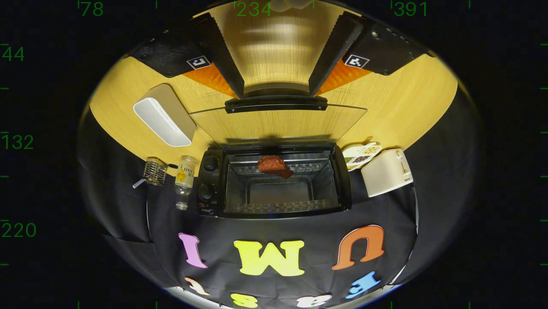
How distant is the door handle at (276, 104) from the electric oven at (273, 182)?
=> around 361 mm
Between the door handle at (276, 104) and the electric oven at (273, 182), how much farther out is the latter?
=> around 307 mm
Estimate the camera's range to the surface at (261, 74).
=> around 155 mm
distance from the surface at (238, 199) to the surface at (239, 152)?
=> around 141 mm
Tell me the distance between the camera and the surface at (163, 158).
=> around 363 mm
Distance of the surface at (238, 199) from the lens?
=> around 321 mm
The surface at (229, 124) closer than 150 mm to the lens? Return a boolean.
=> false
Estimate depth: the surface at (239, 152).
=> around 298 mm
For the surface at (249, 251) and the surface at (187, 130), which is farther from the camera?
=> the surface at (249, 251)
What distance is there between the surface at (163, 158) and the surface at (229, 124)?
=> around 335 mm
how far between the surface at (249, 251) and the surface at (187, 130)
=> around 624 mm
